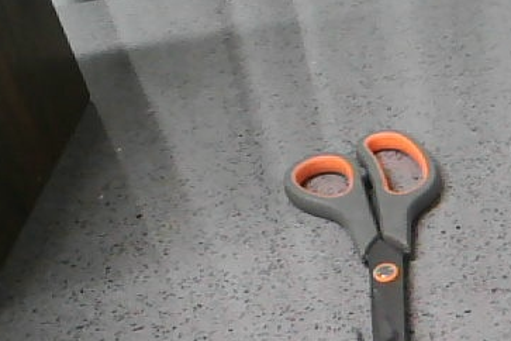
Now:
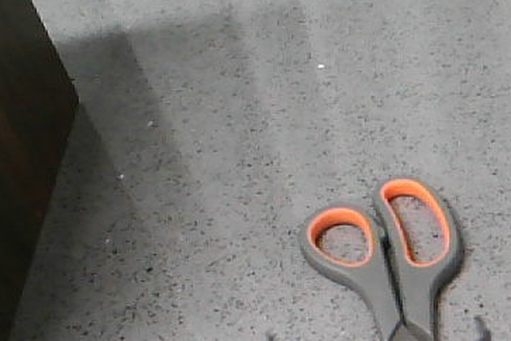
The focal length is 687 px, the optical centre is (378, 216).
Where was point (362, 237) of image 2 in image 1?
[344, 180]
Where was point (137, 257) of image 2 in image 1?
[128, 207]
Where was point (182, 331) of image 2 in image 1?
[166, 260]
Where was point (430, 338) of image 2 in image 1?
[406, 249]
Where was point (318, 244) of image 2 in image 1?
[302, 185]
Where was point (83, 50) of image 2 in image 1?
[93, 61]
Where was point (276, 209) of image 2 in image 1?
[264, 166]
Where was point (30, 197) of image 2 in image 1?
[30, 157]
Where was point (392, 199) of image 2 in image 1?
[375, 152]
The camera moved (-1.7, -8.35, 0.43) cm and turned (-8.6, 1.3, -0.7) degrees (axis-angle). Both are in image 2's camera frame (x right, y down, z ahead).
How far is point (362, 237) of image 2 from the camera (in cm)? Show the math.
Same point in image 1: (344, 180)
Lens distortion: small
With the camera's turn undone = (344, 180) rotated by (8.6, -1.3, 0.7) degrees = (329, 74)
Parallax in y = 74 - 237 = -163 px
Pixels from centre = 74 - 216 = -142 px
Depth = (focal length × move down - pixels from centre × move ahead) / parallax = (687 × (-8.35) - (-142) × 0.43) / (-163) = (-5736.45 - (-61.06)) / (-163) = -5675.39 / (-163) = 34.8 cm
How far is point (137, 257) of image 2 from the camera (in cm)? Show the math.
Same point in image 1: (128, 207)
Lens distortion: small
With the camera's turn undone = (128, 207) rotated by (8.6, -1.3, 0.7) degrees = (107, 99)
Parallax in y = 99 - 257 = -158 px
Pixels from centre = 99 - 216 = -117 px
Depth = (focal length × move down - pixels from centre × move ahead) / parallax = (687 × (-8.35) - (-117) × 0.43) / (-158) = (-5736.45 - (-50.31)) / (-158) = -5686.14 / (-158) = 36.0 cm
